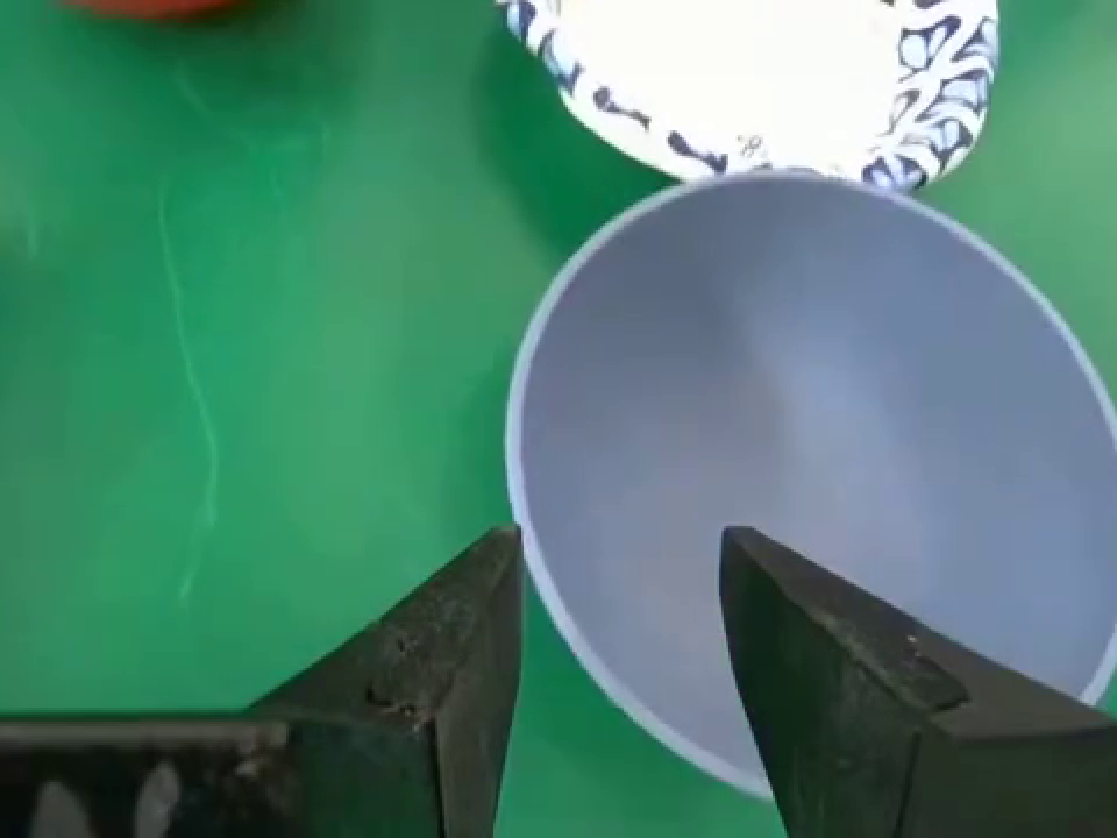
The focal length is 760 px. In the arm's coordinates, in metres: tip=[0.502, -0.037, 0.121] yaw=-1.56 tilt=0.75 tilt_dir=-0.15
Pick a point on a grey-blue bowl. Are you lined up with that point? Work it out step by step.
Grey-blue bowl: pixel (827, 443)
Where the gripper would land if it went straight down: (578, 604)
Offset right in the picture: about 0.088 m
Offset up in the picture: about 0.059 m
Picture right, in the arm's axes = (cos(yaw), sin(yaw)) = (cos(-1.56), sin(-1.56)) = (0.011, -1.000)
Picture up, in the arm's axes = (-sin(yaw), cos(yaw)) = (1.000, 0.011)
Move = offset right * picture right + offset up * picture up = 0.088 * (0.011, -1.000) + 0.059 * (1.000, 0.011) = (0.060, -0.087) m
Target = tip + move = (0.502, -0.037) + (0.060, -0.087) = (0.562, -0.124) m
Length of the move = sqrt(0.060^2 + (-0.087)^2) = 0.106 m
Lined up (within 0.02 m)? 0.106 >= 0.02, so no
